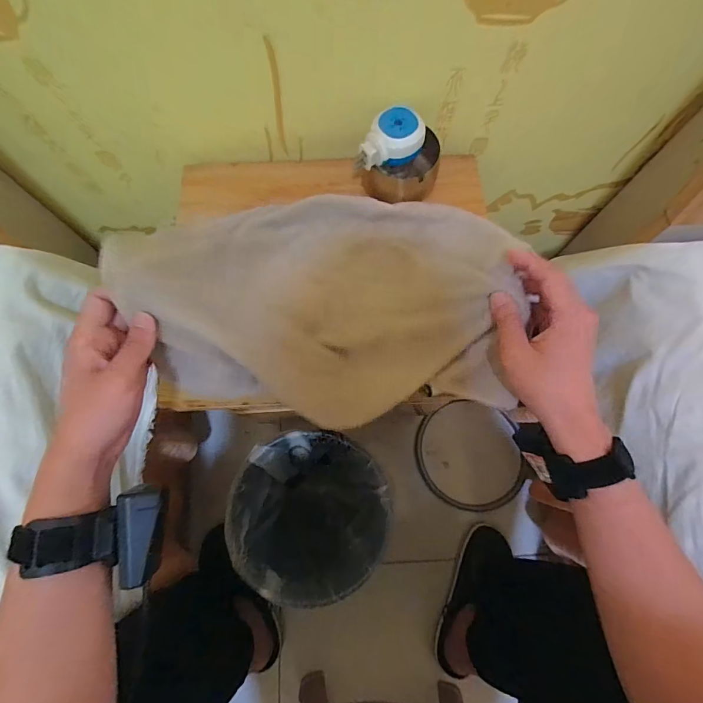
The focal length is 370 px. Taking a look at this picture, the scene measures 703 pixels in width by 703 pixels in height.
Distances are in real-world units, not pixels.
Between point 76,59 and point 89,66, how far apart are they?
1.2 centimetres

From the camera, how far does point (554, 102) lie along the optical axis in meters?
0.499

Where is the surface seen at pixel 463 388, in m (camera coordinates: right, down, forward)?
(0.113, 0.037, 0.373)

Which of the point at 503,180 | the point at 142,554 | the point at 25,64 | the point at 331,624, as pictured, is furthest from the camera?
the point at 331,624

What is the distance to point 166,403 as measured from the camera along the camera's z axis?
0.421m

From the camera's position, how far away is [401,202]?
1.550 ft

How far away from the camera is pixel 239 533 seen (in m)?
0.561

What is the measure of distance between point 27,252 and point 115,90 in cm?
23.4

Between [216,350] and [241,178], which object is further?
[241,178]

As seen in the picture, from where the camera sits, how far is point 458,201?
0.515m

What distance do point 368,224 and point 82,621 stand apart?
459 millimetres

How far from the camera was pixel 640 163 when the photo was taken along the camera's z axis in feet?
1.772

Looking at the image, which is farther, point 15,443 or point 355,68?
point 355,68

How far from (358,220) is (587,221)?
0.467 m

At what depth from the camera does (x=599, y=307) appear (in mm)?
542

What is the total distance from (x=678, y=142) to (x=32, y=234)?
3.058ft

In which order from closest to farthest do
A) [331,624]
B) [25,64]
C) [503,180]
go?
[25,64]
[503,180]
[331,624]

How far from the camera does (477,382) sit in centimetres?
36.6

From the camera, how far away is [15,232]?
541mm

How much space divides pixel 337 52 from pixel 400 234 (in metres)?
0.231

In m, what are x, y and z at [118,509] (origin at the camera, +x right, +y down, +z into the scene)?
(-0.173, 0.117, 0.275)

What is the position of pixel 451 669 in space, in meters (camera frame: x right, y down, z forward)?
(0.178, 0.569, 0.661)

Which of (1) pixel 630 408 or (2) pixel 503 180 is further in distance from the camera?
(2) pixel 503 180
